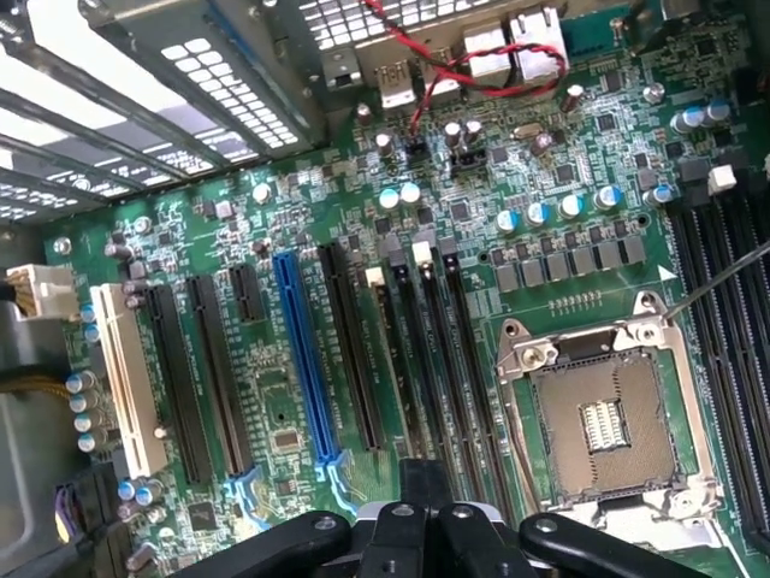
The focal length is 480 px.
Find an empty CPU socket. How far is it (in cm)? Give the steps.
Position in the image: (603, 416)
Edge pixels: (591, 359), (619, 493)
Apparent size = √((619 - 591)² + (493 - 359)²) = 137 px
Physical size ≈ 5.7 cm
Depth = focal length · physical size / apparent size = 480 · 5.7 / 137 = 20.0 cm
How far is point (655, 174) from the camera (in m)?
0.19
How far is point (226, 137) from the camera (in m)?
0.18
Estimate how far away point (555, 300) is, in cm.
19.9
